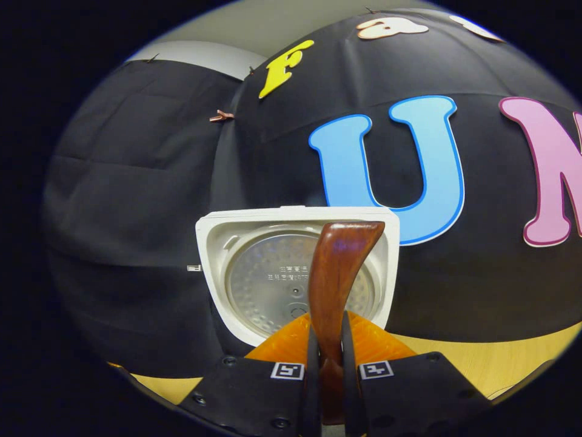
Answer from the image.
Of the spot at pixel [439, 170] and the lid located at [262, 273], the lower depth value goes to the lid located at [262, 273].
The spot at pixel [234, 155] is at a depth of 679 millimeters.
The distance between the lens and the spot at pixel [284, 209] is 185 millimeters.
The 3D distance between the spot at pixel [284, 209] and the lid located at [262, 273] comes to 82 millimeters.
A string stretched from the spot at pixel [439, 170] to the spot at pixel [468, 260] would measure 192 millimeters.
The depth of the spot at pixel [277, 301] is 203 millimeters.
Straight-line distance, the spot at pixel [297, 309] to the spot at pixel [277, 301]: 25 millimeters.
Measured in 3D, the distance from the spot at pixel [234, 155] to the spot at pixel [464, 207] is 719 millimeters.
